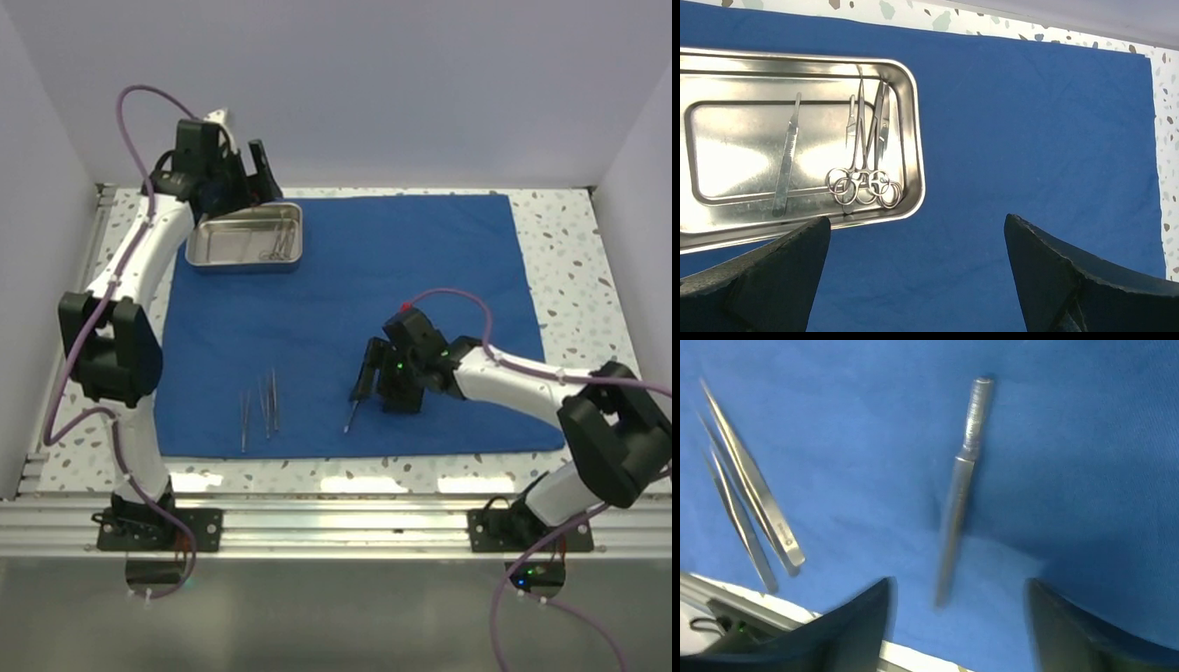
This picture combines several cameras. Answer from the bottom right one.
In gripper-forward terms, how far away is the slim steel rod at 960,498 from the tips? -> Roughly 3.3 cm.
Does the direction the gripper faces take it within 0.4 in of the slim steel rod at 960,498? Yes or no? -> No
